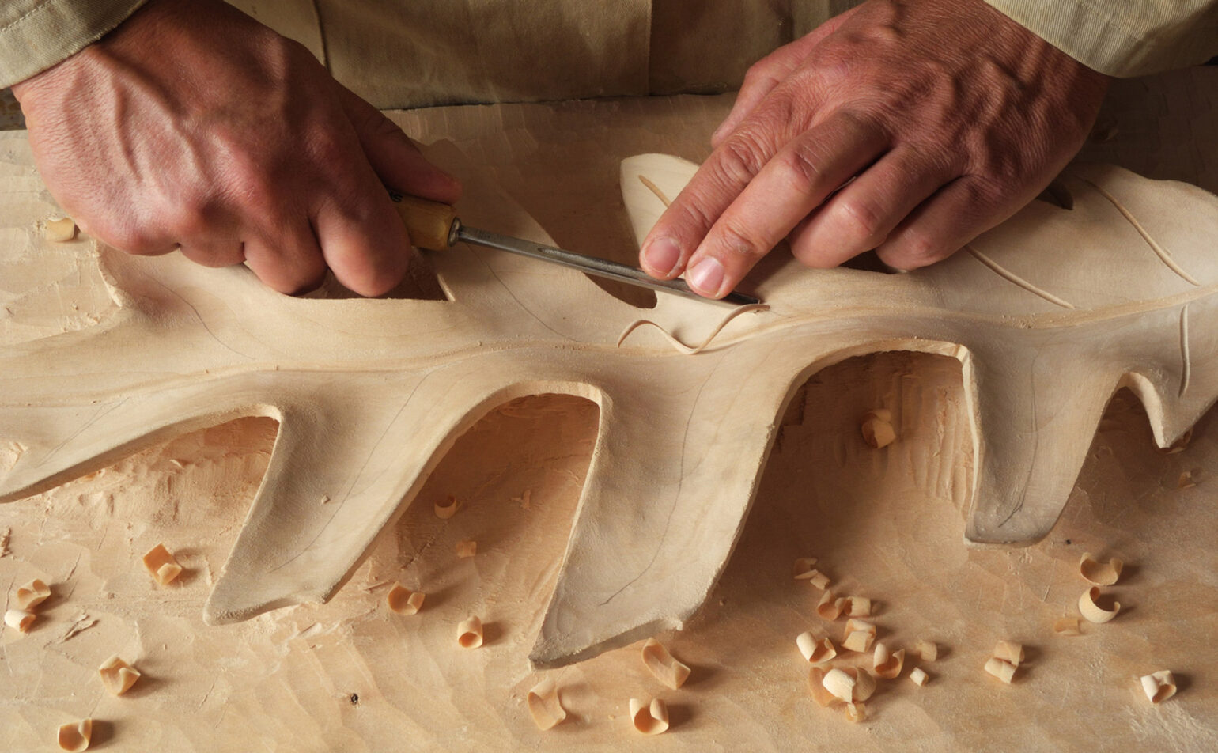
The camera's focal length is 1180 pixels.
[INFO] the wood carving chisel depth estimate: 52.8 cm
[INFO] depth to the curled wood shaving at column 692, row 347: 52.5 cm
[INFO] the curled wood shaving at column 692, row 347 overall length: 6.9 cm
